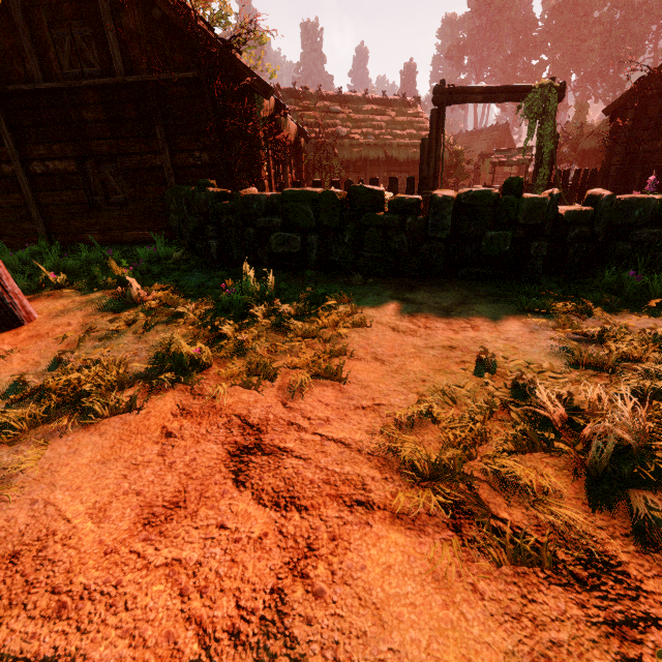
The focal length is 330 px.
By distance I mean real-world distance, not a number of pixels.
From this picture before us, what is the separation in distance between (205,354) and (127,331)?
1280 mm

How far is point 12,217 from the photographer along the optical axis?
9172mm

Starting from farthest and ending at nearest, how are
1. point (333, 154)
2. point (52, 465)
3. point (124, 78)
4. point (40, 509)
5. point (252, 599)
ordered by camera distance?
point (333, 154)
point (124, 78)
point (52, 465)
point (40, 509)
point (252, 599)

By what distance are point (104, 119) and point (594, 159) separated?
31041 millimetres

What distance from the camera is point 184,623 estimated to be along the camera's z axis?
1.07 metres

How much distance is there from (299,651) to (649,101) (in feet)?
59.3

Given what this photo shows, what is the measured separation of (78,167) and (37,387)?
895cm

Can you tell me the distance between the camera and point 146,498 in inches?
60.1

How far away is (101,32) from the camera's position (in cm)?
770

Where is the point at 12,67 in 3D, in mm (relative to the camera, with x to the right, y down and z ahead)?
(-7763, -6425, 8078)

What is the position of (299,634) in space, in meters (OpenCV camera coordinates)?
(-0.10, 0.94, 1.03)

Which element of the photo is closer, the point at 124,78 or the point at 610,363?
the point at 610,363

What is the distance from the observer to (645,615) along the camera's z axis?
103 centimetres

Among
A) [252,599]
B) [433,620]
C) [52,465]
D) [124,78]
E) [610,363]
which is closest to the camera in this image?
[433,620]

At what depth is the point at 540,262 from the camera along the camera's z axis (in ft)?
12.5

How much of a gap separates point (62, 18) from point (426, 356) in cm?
1137

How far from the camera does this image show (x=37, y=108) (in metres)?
8.11

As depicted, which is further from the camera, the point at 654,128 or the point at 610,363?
the point at 654,128

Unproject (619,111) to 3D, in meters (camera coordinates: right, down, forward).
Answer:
(10.71, -8.17, 12.30)

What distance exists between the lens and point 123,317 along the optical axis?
3.65 metres

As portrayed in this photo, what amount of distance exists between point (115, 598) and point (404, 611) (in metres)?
0.99

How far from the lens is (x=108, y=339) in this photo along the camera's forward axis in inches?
123
